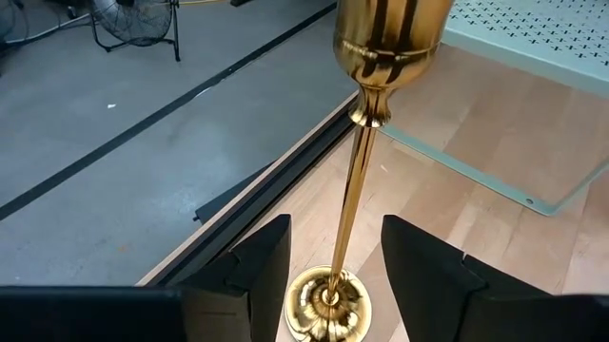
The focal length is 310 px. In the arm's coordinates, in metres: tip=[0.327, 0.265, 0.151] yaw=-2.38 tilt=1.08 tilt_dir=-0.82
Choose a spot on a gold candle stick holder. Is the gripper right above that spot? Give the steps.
Gold candle stick holder: at (387, 34)
Going straight down, the gripper lands at: (335, 227)
Offset right in the image ≈ 0.006 m
Offset up in the image ≈ 0.002 m
Image right, in the arm's axes = (cos(yaw), sin(yaw)) = (cos(-2.38), sin(-2.38)) = (-0.724, -0.690)
Image up, in the arm's axes = (-sin(yaw), cos(yaw)) = (0.690, -0.724)
Move = offset right × image right + offset up × image up = 0.006 × (-0.724, -0.690) + 0.002 × (0.690, -0.724) = (-0.003, -0.006) m
New position = tip + move = (0.327, 0.265) + (-0.003, -0.006) = (0.324, 0.259) m
Distance to move = √((-0.003)² + (-0.006)²) = 0.007 m
Lined up (within 0.02 m)? 0.007 < 0.02, so yes
